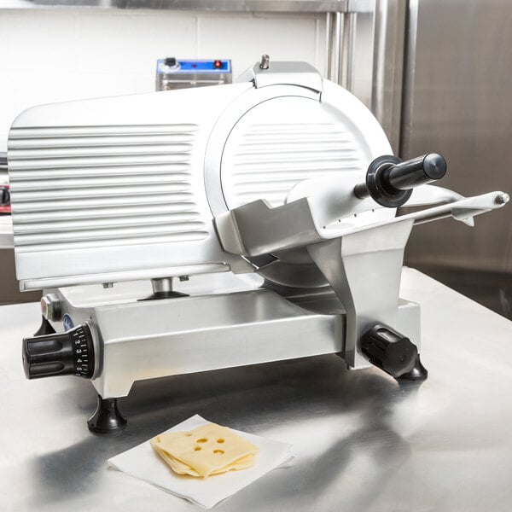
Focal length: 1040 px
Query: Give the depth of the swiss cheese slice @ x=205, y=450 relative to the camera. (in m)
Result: 0.901
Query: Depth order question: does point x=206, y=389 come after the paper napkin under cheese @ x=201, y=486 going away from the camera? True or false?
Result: True.
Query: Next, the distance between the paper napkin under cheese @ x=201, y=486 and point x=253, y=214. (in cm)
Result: 28.4
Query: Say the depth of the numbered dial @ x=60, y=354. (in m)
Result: 0.947
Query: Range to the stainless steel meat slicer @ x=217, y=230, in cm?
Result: 105.8
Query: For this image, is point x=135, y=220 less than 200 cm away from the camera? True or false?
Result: True.
